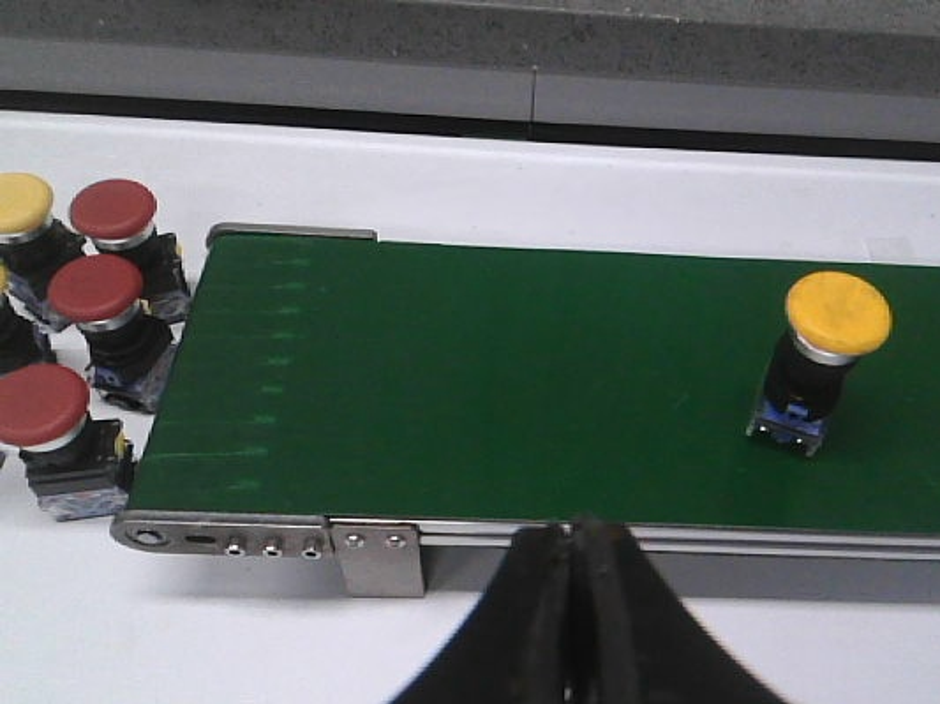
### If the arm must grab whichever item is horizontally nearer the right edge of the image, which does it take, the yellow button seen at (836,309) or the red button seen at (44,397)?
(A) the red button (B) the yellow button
(B)

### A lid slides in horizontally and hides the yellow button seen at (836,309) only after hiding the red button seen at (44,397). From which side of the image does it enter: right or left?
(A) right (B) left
(B)

